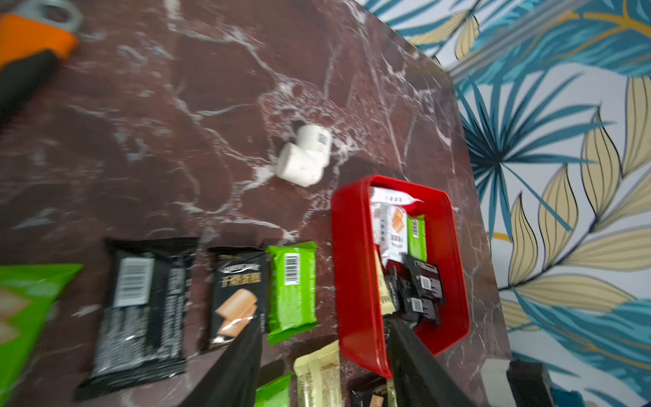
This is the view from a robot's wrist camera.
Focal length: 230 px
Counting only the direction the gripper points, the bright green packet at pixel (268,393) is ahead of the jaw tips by 3.5 centimetres.
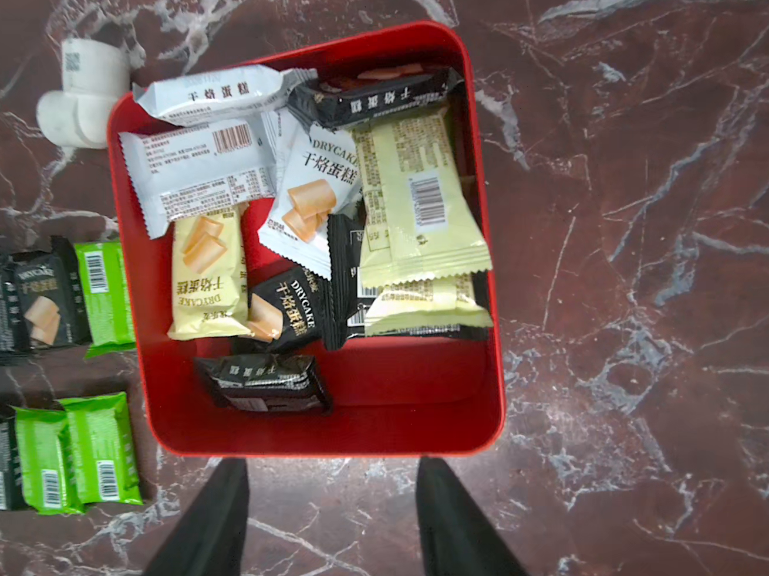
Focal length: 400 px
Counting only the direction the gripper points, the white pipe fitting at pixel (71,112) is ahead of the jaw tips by 18.9 centimetres.
